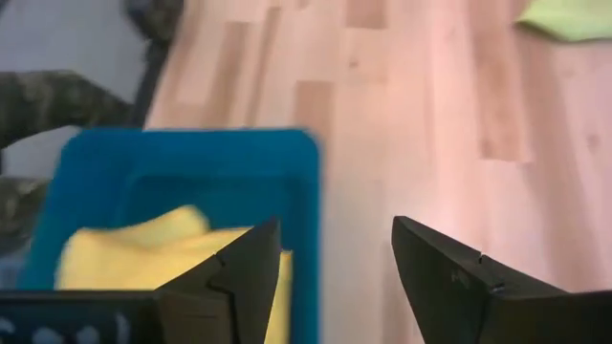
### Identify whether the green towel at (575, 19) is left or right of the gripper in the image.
right

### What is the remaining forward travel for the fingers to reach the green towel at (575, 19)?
about 0.274 m

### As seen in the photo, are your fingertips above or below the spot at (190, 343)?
above

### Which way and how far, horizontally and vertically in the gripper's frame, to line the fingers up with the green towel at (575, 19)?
0.277 m to the right, 0.095 m up

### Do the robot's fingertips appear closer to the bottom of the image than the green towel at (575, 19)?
yes

